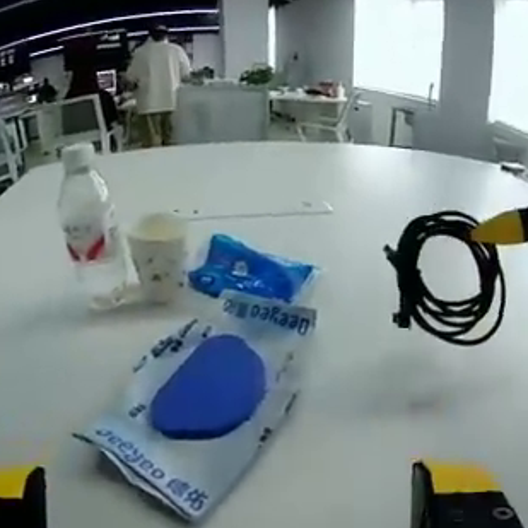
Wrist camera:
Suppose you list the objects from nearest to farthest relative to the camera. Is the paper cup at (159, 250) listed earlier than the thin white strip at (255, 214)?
Yes

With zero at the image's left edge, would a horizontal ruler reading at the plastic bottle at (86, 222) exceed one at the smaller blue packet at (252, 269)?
No

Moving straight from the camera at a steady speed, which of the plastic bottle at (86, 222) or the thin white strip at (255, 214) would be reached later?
The thin white strip

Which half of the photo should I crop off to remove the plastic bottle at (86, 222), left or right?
Left

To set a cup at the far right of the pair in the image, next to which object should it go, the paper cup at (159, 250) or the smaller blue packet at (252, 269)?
The smaller blue packet

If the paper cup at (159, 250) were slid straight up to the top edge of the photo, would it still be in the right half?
No

